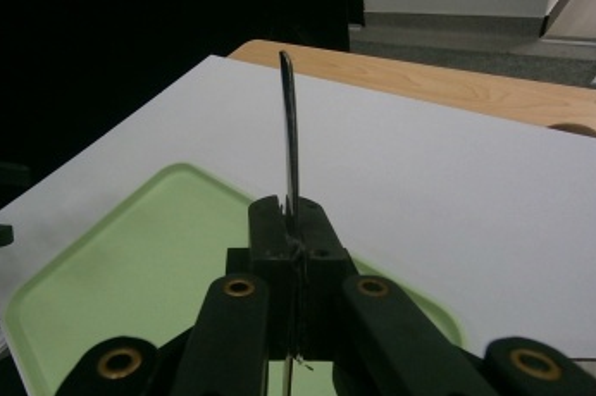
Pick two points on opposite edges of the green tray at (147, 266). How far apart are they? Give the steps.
Actual span ≈ 27.2 cm
Edges: (24, 374), (240, 193)
Span in pixels = √((240 − 24)² + (374 − 193)²) = 282 px
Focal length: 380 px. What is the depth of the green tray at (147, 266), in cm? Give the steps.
Depth = focal length × actual span ÷ span in pixels = 380 × 27.2 ÷ 282 = 36.7 cm
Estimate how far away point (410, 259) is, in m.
0.313
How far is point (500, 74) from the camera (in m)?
1.346
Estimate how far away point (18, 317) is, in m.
0.400
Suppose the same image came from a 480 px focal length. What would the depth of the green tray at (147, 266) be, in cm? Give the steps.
Depth = focal length × actual span ÷ span in pixels = 480 × 27.2 ÷ 282 = 46.3 cm
